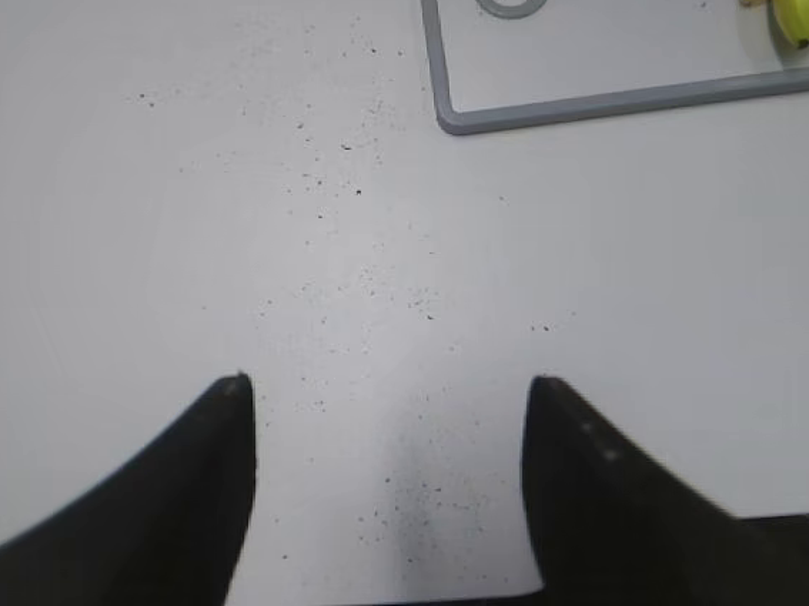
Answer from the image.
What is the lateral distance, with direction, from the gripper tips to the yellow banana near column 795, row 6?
0.191 meters right
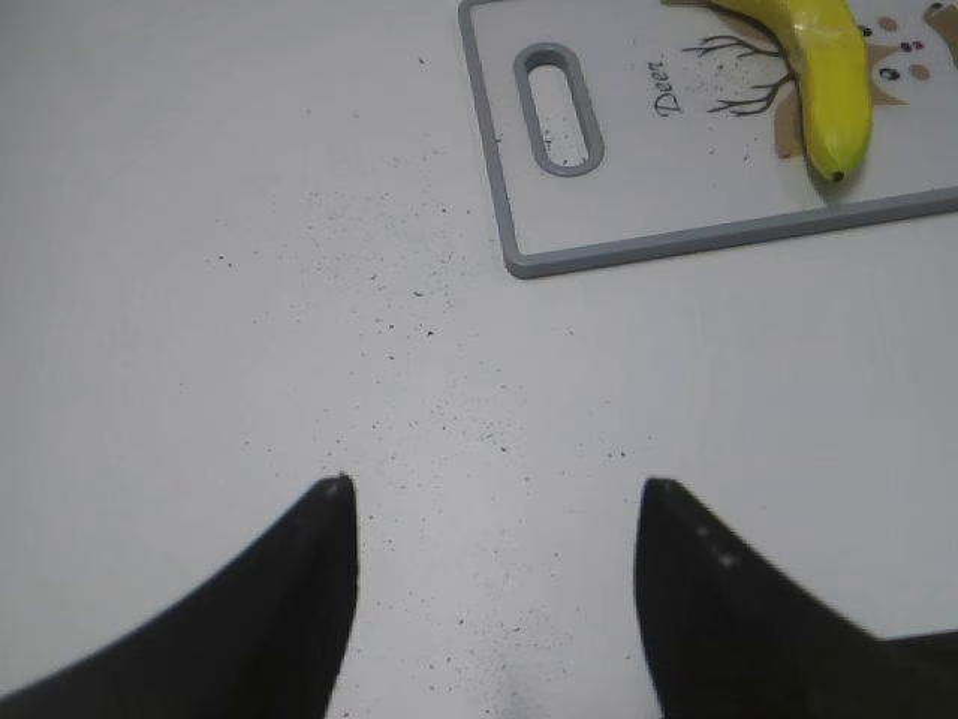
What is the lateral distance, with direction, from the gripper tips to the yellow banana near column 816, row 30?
0.181 meters right
